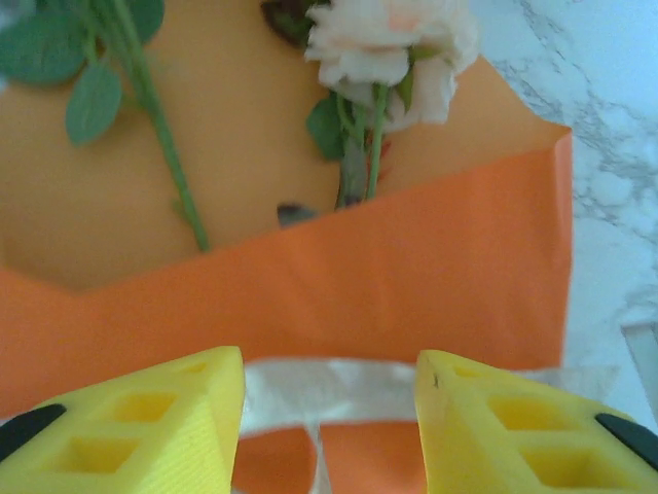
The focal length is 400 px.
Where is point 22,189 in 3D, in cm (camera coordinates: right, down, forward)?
(-12.2, -2.2, 15.9)

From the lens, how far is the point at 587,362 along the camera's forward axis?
258 mm

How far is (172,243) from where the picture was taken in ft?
0.578

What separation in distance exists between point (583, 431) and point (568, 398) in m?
0.010

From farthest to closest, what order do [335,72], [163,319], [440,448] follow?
[335,72] → [163,319] → [440,448]

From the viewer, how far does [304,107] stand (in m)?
0.200

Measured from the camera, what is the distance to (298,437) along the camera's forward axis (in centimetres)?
16.8

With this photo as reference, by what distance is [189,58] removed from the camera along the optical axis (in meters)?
0.183

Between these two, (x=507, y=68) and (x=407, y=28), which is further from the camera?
(x=507, y=68)

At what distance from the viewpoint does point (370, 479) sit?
177mm

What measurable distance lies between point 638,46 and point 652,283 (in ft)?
0.561

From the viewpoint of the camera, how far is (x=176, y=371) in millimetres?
78

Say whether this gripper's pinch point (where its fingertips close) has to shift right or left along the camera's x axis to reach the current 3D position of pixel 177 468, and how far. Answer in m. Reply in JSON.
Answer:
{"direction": "left", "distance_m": 0.023}

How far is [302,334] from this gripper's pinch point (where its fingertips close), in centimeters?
7.6

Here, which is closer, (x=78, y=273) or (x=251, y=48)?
(x=78, y=273)

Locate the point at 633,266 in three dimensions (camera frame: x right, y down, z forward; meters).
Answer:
(0.213, 0.014, 0.277)

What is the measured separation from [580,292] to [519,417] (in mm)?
227

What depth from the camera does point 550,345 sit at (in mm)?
216

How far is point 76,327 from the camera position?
0.132 meters

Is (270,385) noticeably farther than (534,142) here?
No

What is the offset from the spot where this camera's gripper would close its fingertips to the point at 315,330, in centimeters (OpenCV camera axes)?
(-0.6, 0.7, 7.6)

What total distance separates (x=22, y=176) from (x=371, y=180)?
0.144m

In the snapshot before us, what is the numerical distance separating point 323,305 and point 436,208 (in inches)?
2.78

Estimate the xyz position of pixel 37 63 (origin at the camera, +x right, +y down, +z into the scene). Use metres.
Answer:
(-0.116, -0.073, 0.159)

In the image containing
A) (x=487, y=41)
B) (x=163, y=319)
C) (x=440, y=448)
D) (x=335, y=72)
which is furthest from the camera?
(x=487, y=41)

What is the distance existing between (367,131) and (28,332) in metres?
0.153

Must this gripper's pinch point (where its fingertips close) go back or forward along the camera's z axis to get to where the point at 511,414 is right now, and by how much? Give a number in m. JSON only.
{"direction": "back", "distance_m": 0.023}
